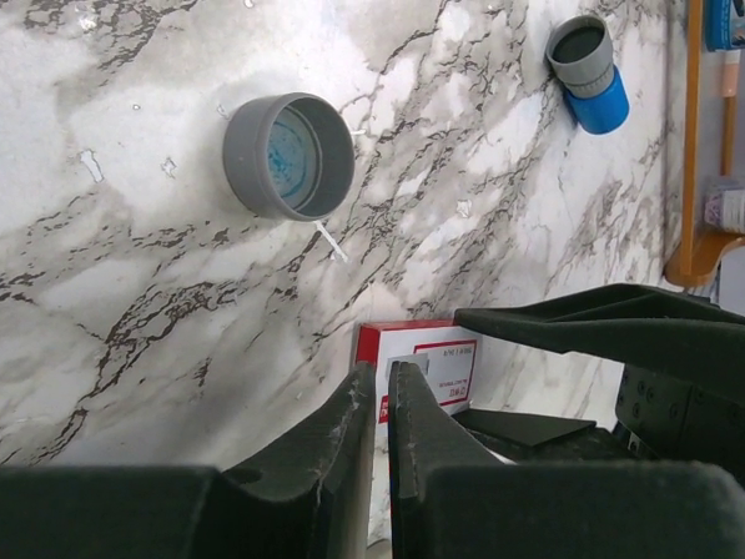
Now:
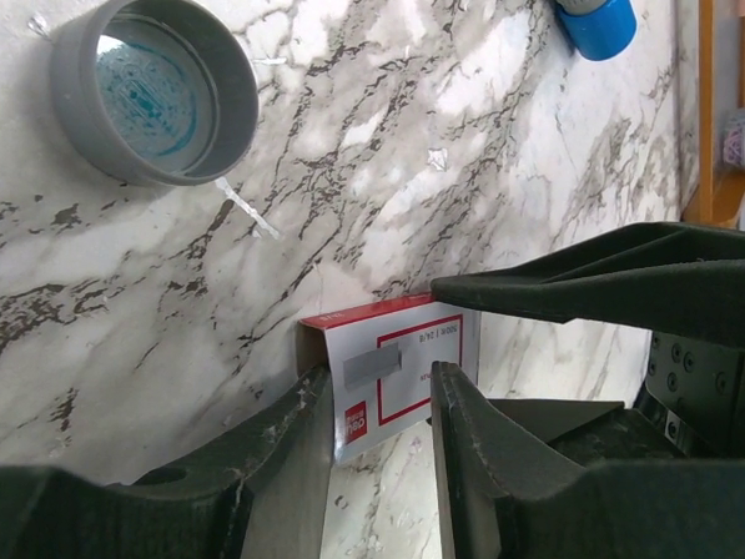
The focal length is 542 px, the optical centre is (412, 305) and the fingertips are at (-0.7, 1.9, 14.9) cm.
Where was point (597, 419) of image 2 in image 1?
[573, 432]
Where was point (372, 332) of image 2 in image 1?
[411, 341]
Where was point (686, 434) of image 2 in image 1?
[644, 450]
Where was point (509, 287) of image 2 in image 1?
[522, 322]
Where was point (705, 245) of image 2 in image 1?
[670, 306]
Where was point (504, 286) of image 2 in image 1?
[517, 321]
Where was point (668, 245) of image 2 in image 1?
[642, 303]
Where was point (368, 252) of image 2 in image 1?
[407, 278]
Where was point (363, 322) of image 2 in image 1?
[402, 331]
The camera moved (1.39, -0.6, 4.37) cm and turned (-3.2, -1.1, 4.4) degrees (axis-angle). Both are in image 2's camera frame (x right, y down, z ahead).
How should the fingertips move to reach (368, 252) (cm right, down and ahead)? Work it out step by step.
Match in image 1: (407, 278)
Lens distortion: small
Without the rotation = (407, 278) rotated by (3.2, 1.1, -4.4) degrees = (414, 248)
Parallax in x = 414 - 368 = 46 px
Pixels from centre = 414 - 412 = 2 px
Depth = (focal length * move right - pixels from centre * move ahead) / parallax = (542 * 1.39 - 2 * 4.37) / 46 = (753.38 - 8.74) / 46 = 744.64 / 46 = 16.2 cm
Right of the camera = (x - centre x) * depth / focal length = (368 - 412) * 16.2 / 542 = -1.3 cm
Down from the camera = (y - centre y) * depth / focal length = (252 - 305) * 16.2 / 542 = -1.6 cm
Offset = (right, down, depth) - fingertips = (-1.3, -1.6, 16.2) - (-0.7, 1.9, 14.9) = (-0.6, -3.5, 1.3) cm
Would closing now pinch that exact spot? no
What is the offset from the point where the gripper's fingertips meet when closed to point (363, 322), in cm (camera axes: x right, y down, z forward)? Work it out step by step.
Match in image 1: (402, 331)
Lens distortion: small
Without the rotation = (402, 331) rotated by (3.2, 1.1, -4.4) degrees = (413, 301)
Parallax in x = 413 - 363 = 50 px
Pixels from centre = 413 - 412 = 1 px
Depth = (focal length * move right - pixels from centre * move ahead) / parallax = (542 * 1.39 - 1 * 4.37) / 50 = (753.38 - 4.37) / 50 = 749.01 / 50 = 15.0 cm
Right of the camera = (x - centre x) * depth / focal length = (363 - 412) * 15.0 / 542 = -1.4 cm
Down from the camera = (y - centre y) * depth / focal length = (322 - 305) * 15.0 / 542 = 0.5 cm
Offset = (right, down, depth) - fingertips = (-1.4, 0.5, 15.0) - (-0.7, 1.9, 14.9) = (-0.7, -1.4, 0.1) cm
Would closing now pinch that exact spot? maybe
